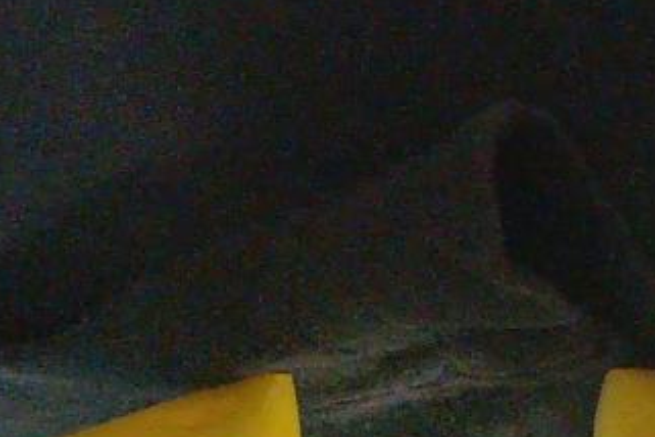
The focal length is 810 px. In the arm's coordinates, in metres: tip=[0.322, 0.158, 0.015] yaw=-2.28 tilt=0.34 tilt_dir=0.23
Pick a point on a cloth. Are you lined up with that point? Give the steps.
Cloth: at (449, 309)
Spot straight below the gripper: (467, 386)
Gap right in the picture ≈ -0.002 m
Gap up in the picture ≈ 0.010 m
Picture right, in the arm's axes = (cos(yaw), sin(yaw)) = (cos(-2.28), sin(-2.28)) = (-0.651, -0.759)
Picture up, in the arm's axes = (-sin(yaw), cos(yaw)) = (0.759, -0.651)
Move = gap right × picture right + gap up × picture up = -0.002 × (-0.651, -0.759) + 0.010 × (0.759, -0.651) = (0.009, -0.005) m
New position = tip + move = (0.322, 0.158) + (0.009, -0.005) = (0.331, 0.153) m
Length of the move = √(0.009² + (-0.005)²) = 0.010 m
Lined up (within 0.02 m)? 0.010 < 0.02, so yes
